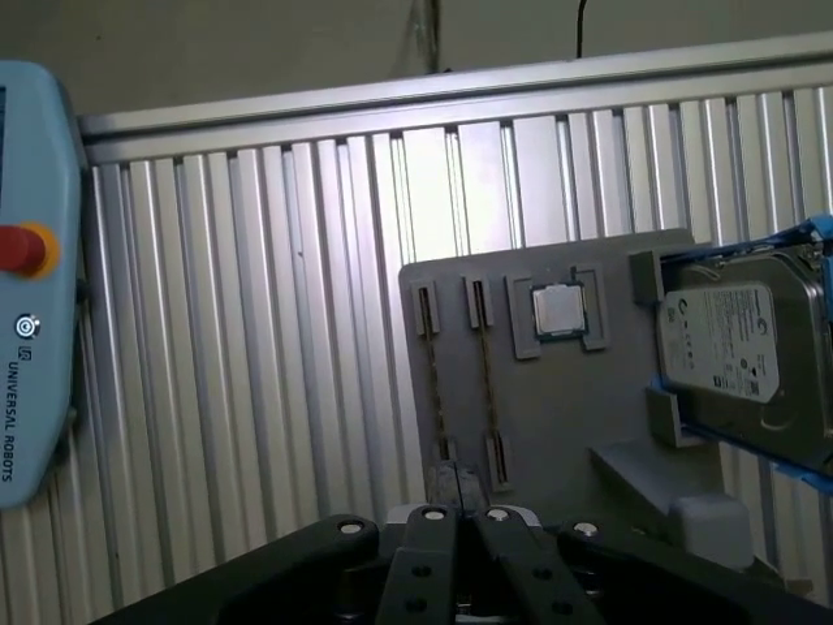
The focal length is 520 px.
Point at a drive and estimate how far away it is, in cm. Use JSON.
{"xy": [742, 358], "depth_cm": 26.0}
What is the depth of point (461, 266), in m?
0.356
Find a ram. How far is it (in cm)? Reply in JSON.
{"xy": [488, 383], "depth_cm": 35.4}
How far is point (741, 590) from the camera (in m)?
0.081
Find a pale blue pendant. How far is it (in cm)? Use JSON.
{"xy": [26, 261], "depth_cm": 31.7}
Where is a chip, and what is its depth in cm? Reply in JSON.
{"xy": [560, 311], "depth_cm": 34.4}
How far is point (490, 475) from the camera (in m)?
0.347
